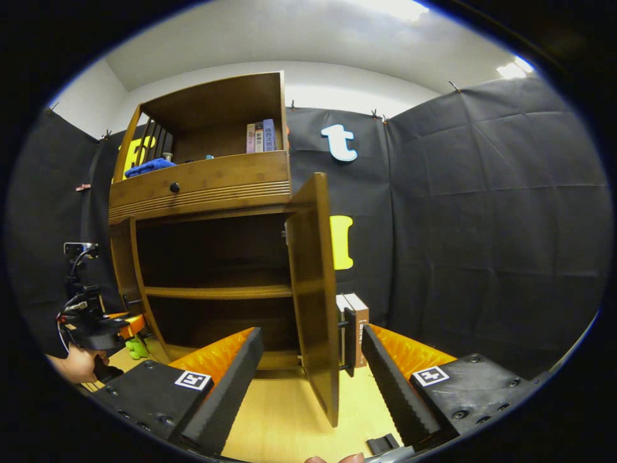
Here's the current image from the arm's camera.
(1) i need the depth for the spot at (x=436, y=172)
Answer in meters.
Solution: 0.867 m
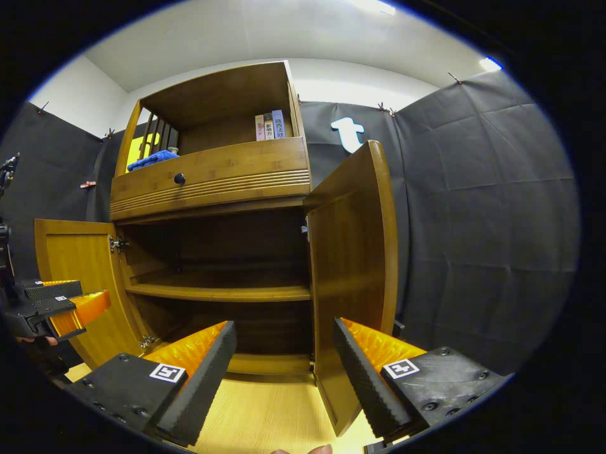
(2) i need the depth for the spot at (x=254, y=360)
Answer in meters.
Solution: 0.485 m
